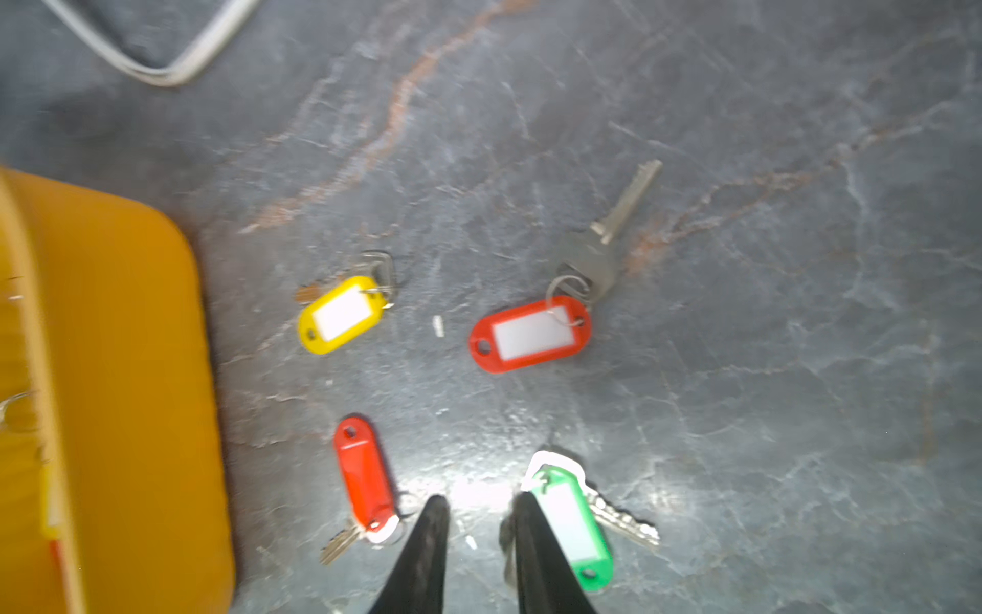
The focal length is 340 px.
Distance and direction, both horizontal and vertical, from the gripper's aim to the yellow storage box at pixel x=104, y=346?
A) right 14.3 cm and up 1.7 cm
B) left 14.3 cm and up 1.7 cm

B) left 14.3 cm and up 1.7 cm

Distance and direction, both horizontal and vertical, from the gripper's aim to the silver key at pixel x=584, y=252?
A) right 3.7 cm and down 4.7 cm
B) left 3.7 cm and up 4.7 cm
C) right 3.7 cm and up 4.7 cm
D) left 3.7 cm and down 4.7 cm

C) right 3.7 cm and up 4.7 cm

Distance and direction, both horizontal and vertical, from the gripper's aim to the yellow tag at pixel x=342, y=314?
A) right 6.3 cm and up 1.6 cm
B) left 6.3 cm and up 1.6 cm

B) left 6.3 cm and up 1.6 cm

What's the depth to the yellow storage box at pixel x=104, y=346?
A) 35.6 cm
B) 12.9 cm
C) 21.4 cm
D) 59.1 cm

B) 12.9 cm

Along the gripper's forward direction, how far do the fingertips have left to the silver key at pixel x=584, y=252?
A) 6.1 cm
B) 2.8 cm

A) 6.1 cm

